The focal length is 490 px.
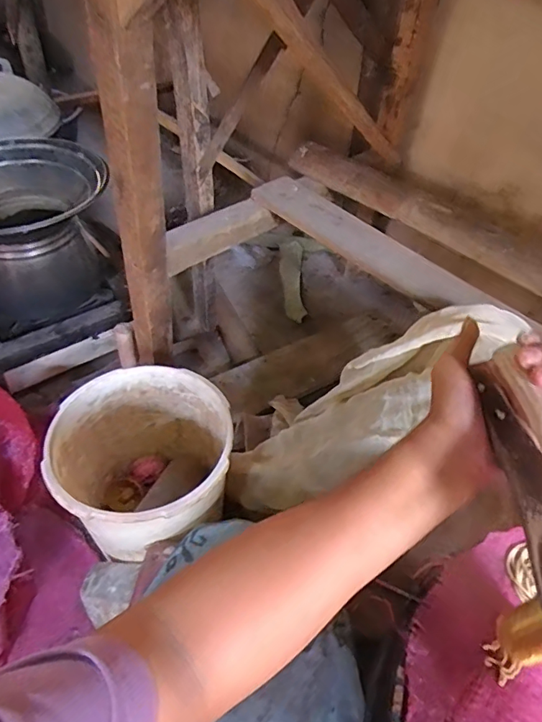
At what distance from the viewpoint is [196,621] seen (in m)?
0.283

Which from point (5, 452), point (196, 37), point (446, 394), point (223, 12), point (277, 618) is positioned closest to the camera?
point (277, 618)

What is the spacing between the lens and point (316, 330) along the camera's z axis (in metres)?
1.173

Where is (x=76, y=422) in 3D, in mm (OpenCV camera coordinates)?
(-267, 84, 669)

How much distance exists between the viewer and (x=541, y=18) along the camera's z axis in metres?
0.873

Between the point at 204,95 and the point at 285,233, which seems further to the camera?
the point at 285,233

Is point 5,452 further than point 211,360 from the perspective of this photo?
No

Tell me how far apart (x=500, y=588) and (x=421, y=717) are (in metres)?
0.114

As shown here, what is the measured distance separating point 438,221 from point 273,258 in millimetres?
654

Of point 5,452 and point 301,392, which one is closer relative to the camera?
point 5,452

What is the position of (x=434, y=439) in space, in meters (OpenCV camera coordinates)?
(0.113, 0.054, 0.336)

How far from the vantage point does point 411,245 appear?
1.233 meters

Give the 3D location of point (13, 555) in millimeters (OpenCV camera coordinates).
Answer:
(-367, 278, 694)

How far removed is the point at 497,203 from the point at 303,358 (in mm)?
530

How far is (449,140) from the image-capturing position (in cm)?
106.4

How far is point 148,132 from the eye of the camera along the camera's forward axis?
0.583 meters

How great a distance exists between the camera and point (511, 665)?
33.4 cm

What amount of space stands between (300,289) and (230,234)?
1.567 feet

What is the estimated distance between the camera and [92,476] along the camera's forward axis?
73.0cm

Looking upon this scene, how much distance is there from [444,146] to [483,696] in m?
1.052

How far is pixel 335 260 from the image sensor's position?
1.385 metres

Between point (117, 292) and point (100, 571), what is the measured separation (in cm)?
55.0

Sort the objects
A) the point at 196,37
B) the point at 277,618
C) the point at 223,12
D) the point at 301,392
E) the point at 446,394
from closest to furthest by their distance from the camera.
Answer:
the point at 277,618, the point at 446,394, the point at 196,37, the point at 301,392, the point at 223,12
